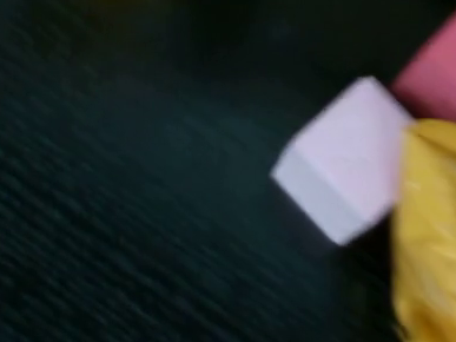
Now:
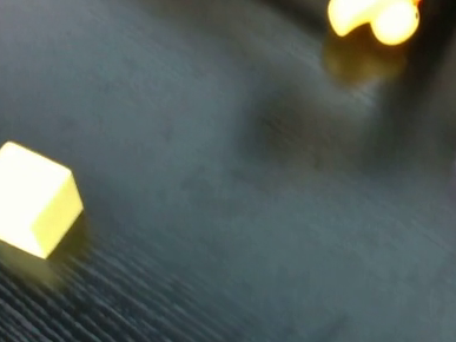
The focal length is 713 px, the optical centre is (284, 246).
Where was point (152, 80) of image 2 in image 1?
out of view
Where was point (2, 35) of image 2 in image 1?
out of view
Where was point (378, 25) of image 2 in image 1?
out of view
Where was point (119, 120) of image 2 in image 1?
out of view
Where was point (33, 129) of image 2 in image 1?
out of view
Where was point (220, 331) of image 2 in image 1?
out of view
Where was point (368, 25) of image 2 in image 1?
out of view
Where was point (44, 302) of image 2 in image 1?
out of view
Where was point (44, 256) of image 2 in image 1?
out of view
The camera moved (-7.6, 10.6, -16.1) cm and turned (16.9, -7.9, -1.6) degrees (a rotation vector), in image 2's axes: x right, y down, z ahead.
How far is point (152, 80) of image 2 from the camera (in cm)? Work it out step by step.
In image 1: out of view, so can't triangulate
Estimated depth ≈ 41.7 cm
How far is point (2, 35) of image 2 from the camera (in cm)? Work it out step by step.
In image 1: out of view, so can't triangulate
Estimated depth ≈ 42.1 cm
